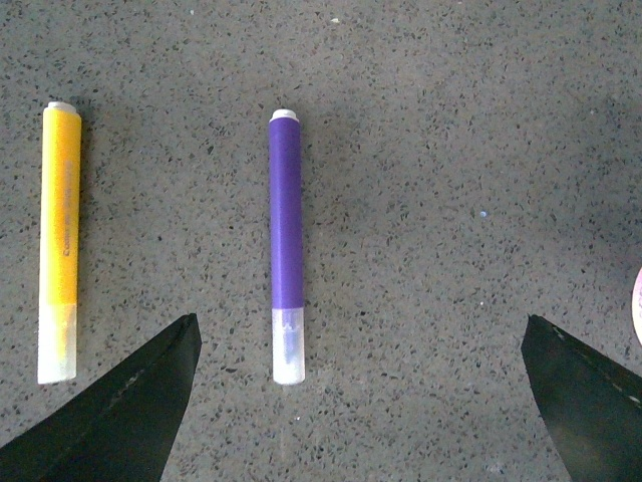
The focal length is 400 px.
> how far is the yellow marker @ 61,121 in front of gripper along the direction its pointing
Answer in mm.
117 millimeters.
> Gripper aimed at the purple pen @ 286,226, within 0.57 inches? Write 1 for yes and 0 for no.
0
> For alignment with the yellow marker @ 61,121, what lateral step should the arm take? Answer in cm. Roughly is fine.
13 centimeters left.
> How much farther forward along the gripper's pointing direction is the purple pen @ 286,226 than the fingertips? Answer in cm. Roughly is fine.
9 centimeters.
